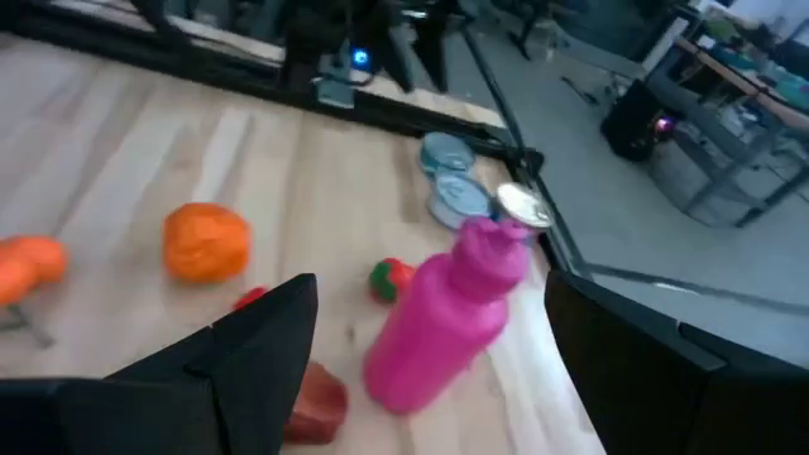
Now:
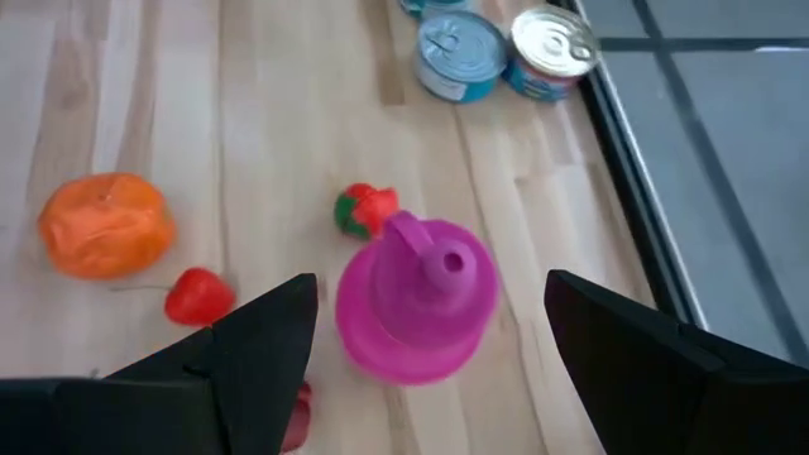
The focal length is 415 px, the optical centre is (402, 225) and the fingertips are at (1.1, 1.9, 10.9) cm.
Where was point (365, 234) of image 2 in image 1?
[393, 295]
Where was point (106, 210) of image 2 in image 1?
[219, 223]
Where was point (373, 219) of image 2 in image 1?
[402, 282]
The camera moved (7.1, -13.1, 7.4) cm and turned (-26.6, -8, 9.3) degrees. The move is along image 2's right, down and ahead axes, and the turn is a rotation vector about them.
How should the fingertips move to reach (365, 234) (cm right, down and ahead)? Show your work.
Match in image 1: (393, 295)
Lens distortion: small
Without the rotation = (393, 295) rotated by (26.6, 8, -9.3) degrees = (448, 94)
Shift in y = 94 - 234 = -140 px
Pixels from centre = 94 - 225 = -131 px
Depth = (focal length × move down - pixels from centre × move ahead) / shift = (415 × (-13.1) - (-131) × 7.4) / (-140) = (-5436.5 - (-969.4)) / (-140) = -4467.1 / (-140) = 31.9 cm
Right of the camera = (x - centre x) × depth / focal length = (365 - 402) × 31.9 / 415 = -2.8 cm
Down from the camera = (y - centre y) × depth / focal length = (234 - 225) × 31.9 / 415 = 0.7 cm
Offset = (right, down, depth) - fingertips = (-2.8, 0.7, 31.9) - (1.1, 1.9, 10.9) = (-3.9, -1.2, 21.0) cm
Would the fingertips close on that exact spot? no
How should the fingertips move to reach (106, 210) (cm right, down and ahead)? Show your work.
Match in image 1: (219, 223)
Lens distortion: small
Without the rotation = (219, 223) rotated by (26.6, 8, -9.3) degrees = (257, 50)
Shift in y = 50 - 210 = -160 px
Pixels from centre = 50 - 225 = -175 px
Depth = (focal length × move down - pixels from centre × move ahead) / shift = (415 × (-13.1) - (-175) × 7.4) / (-160) = (-5436.5 - (-1295)) / (-160) = -4141.5 / (-160) = 25.9 cm
Right of the camera ≈ -18.7 cm
Down from the camera ≈ -0.9 cm
Offset = (right, down, depth) - fingertips = (-18.7, -0.9, 25.9) - (1.1, 1.9, 10.9) = (-19.8, -2.8, 15.0) cm
Would the fingertips close on that exact spot? no
